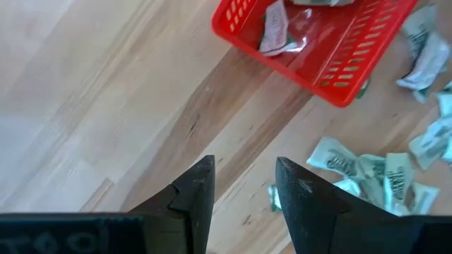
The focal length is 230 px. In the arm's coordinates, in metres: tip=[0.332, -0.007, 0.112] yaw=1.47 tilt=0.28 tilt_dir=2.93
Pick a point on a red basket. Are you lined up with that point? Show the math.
Red basket: at (346, 38)
Where the gripper would land: (234, 140)
Error right in the picture ≈ 0.102 m
Error up in the picture ≈ 0.095 m
Picture right, in the arm's axes = (cos(yaw), sin(yaw)) = (cos(1.47), sin(1.47)) = (0.101, 0.995)
Picture up, in the arm's axes = (-sin(yaw), cos(yaw)) = (-0.995, 0.101)
Move = error right · picture right + error up · picture up = 0.102 · (0.101, 0.995) + 0.095 · (-0.995, 0.101) = (-0.084, 0.111) m
Goal = tip + move = (0.332, -0.007) + (-0.084, 0.111) = (0.248, 0.104) m
Distance to move = √((-0.084)² + 0.111²) = 0.139 m
Lined up (within 0.02 m)? 0.139 ≥ 0.02, so no
